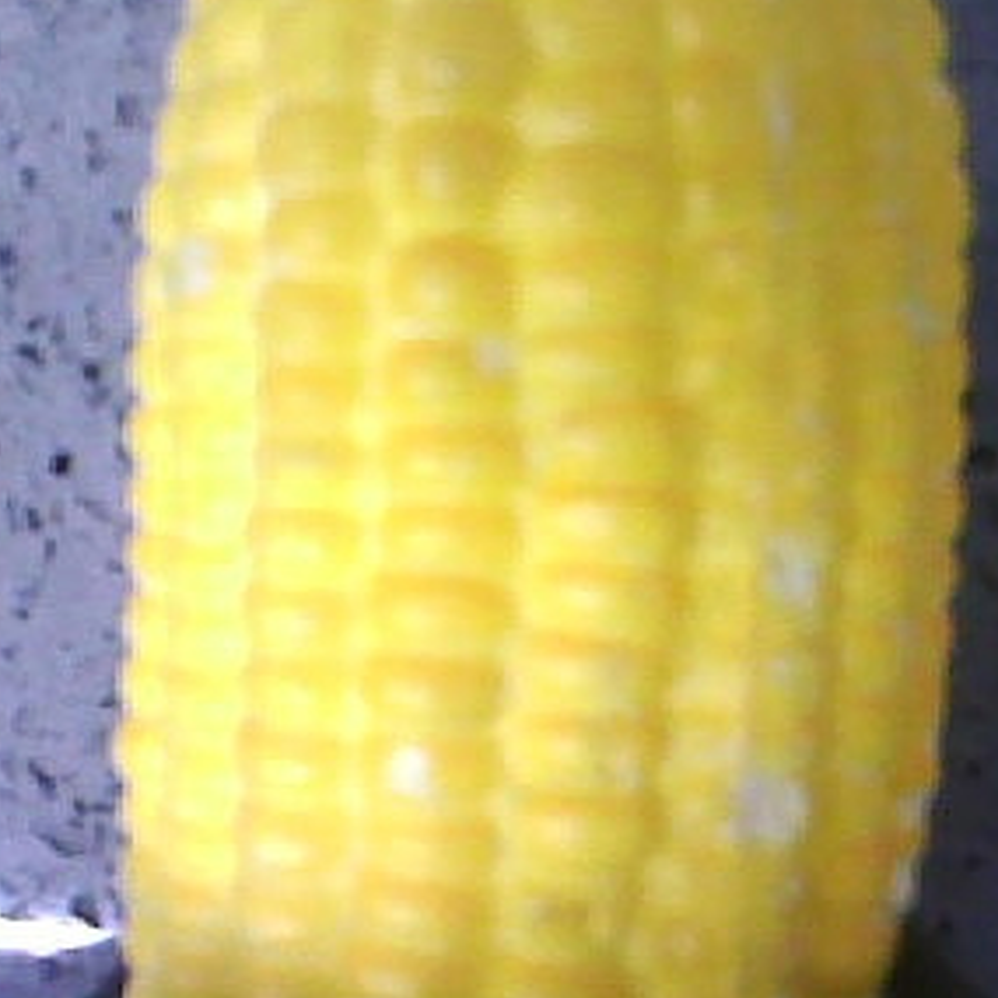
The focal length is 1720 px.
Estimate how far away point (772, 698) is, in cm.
8.8
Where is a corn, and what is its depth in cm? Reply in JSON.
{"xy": [548, 369], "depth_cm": 8.6}
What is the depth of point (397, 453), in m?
0.086
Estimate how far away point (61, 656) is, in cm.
13.8
